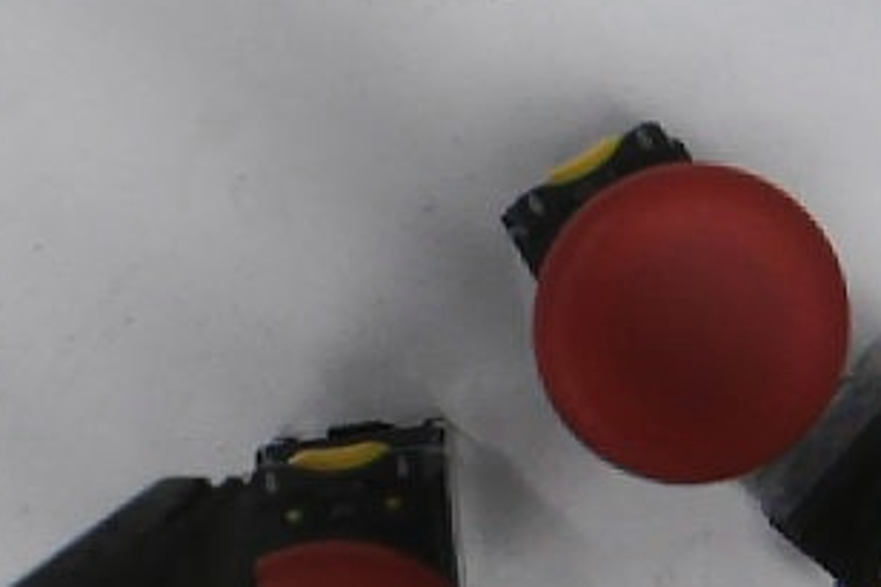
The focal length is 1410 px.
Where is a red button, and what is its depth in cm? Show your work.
Position in the image: (693, 302)
Endpoints: (578, 435), (803, 211)
Span in the image = sqrt((803 - 578)^2 + (435 - 211)^2) = 317 px
Actual span: about 3.9 cm
Depth = focal length * actual span / span in the image = 1410 * 3.9 / 317 = 17.3 cm
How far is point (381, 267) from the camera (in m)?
0.236
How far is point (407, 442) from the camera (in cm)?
21.1
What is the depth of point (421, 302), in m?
0.238
